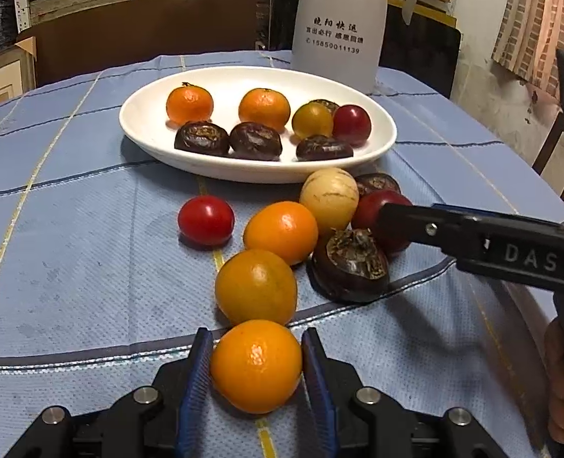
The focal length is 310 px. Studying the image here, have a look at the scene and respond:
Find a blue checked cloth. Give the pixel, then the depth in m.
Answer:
(33, 257), 0.156 m

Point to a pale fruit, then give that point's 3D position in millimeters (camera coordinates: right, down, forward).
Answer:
(329, 199), at (27, -17, 173)

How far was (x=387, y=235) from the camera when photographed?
0.16 metres

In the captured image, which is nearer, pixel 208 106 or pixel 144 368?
pixel 144 368

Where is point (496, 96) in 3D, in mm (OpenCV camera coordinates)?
(1095, -698, 1198)

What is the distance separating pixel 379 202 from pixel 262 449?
0.14 m

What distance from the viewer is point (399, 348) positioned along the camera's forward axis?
0.14 meters

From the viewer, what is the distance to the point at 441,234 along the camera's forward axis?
116 mm

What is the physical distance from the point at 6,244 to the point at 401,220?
25.8 cm

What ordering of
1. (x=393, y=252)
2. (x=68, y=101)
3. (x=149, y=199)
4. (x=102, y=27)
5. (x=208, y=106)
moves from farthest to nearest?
(x=102, y=27) → (x=68, y=101) → (x=208, y=106) → (x=149, y=199) → (x=393, y=252)

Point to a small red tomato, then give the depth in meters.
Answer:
(206, 220), 0.165 meters

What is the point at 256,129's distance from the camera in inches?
8.94

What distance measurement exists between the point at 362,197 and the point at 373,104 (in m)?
0.18

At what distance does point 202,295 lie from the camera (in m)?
0.16

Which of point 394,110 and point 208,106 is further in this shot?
point 394,110

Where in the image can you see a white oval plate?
(149, 131)

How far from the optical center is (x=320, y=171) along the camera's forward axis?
0.18 m

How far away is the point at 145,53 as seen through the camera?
3.019 feet

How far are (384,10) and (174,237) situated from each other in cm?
44.8

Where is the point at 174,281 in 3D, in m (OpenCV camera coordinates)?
(-0.058, 0.028, 0.160)

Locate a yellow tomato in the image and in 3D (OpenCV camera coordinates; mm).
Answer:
(255, 287), at (-11, 24, 125)

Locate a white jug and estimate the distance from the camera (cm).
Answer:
(336, 9), 35.2 cm

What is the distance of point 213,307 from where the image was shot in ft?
0.50
